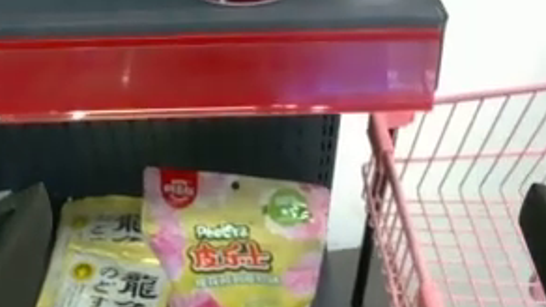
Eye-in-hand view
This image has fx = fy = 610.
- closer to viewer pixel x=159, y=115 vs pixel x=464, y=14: Pixel x=159, y=115.
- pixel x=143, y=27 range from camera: 30.2 cm.
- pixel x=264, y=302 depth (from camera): 57.3 cm.
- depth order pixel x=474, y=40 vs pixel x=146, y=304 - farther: Pixel x=474, y=40.
